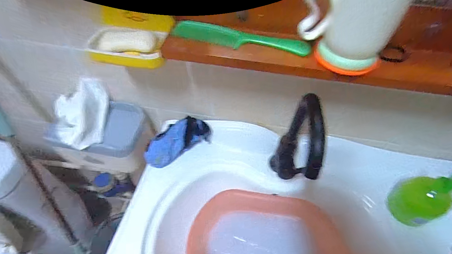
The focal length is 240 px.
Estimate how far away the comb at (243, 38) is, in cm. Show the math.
Endpoints: (173, 27), (311, 52)
Actual span ≈ 21.4 cm
Span in pixels = sqrt((311 - 173)^2 + (52 - 27)^2) = 140 px
Depth = focal length * actual span / span in pixels = 240 * 21.4 / 140 = 36.7 cm
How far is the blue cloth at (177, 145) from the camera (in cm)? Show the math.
Endpoints: (144, 158), (207, 123)
Actual span ≈ 17.5 cm
Span in pixels = sqrt((207 - 144)^2 + (158 - 123)^2) = 72 px
Depth = focal length * actual span / span in pixels = 240 * 17.5 / 72 = 58.3 cm
